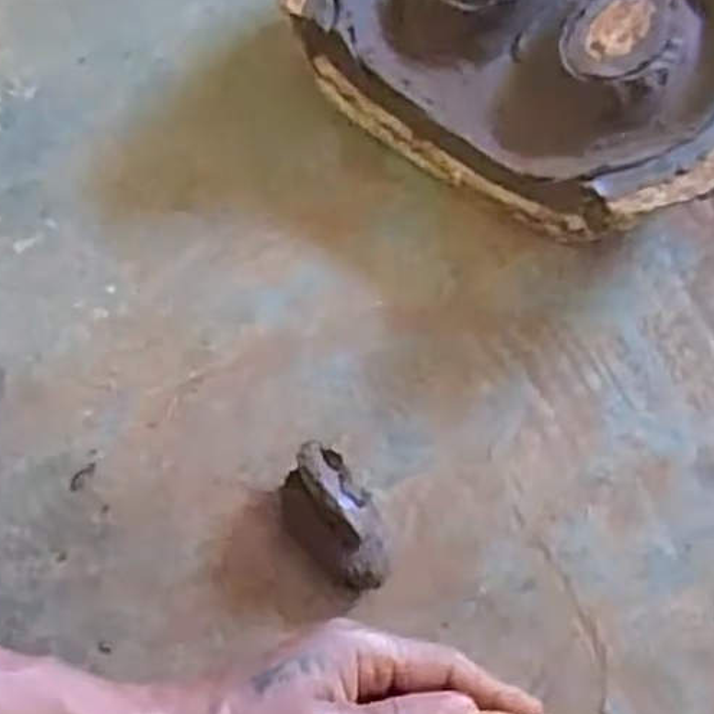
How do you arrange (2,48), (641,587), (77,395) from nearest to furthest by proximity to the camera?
(641,587) → (77,395) → (2,48)

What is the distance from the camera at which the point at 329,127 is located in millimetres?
575

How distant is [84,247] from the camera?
57.3cm

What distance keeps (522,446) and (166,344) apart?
0.659 feet

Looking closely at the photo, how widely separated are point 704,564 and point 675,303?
0.475ft

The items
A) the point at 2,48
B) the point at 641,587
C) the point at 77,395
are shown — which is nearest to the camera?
the point at 641,587

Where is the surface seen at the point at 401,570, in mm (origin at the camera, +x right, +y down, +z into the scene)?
(22, 103, 479)

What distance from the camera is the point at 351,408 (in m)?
0.514

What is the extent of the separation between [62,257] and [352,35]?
0.210 meters

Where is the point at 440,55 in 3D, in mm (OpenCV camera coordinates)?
(49, -176, 565)

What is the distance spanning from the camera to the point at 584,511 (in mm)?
482

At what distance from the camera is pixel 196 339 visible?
21.37 inches

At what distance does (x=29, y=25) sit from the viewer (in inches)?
25.40

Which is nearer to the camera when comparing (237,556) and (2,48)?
(237,556)

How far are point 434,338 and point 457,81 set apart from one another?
0.483 ft

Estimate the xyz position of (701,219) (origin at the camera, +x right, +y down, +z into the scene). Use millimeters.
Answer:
(192, -76, 538)

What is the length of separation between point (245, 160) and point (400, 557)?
0.821 feet

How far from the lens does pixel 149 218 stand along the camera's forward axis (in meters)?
0.579

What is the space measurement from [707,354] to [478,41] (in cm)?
22.2

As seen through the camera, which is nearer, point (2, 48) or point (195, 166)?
point (195, 166)

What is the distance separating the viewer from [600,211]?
1.596ft

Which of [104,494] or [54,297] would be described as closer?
[104,494]

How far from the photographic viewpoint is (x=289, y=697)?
0.373 metres
